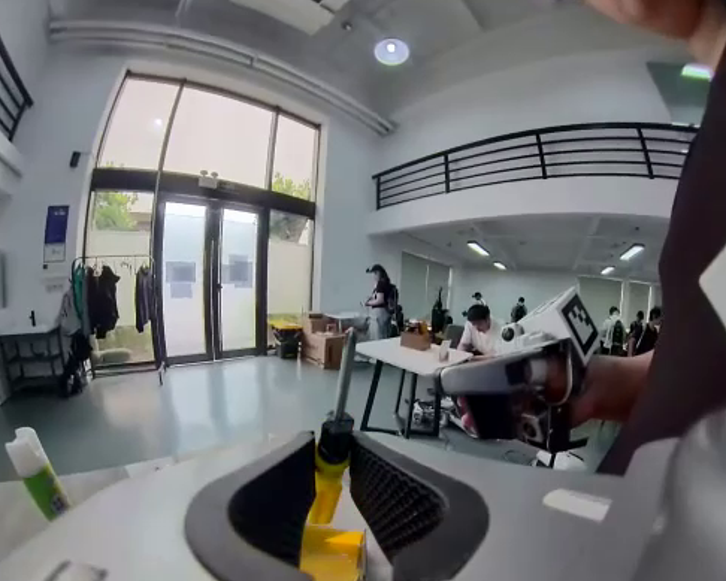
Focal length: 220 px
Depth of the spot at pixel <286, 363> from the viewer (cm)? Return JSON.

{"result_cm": 318}

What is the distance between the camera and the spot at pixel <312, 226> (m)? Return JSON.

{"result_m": 4.06}

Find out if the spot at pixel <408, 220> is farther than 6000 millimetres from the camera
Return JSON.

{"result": false}

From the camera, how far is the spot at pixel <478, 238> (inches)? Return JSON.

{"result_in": 185}

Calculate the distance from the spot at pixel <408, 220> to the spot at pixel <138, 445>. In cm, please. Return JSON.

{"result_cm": 460}

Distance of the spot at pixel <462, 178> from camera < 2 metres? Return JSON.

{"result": false}

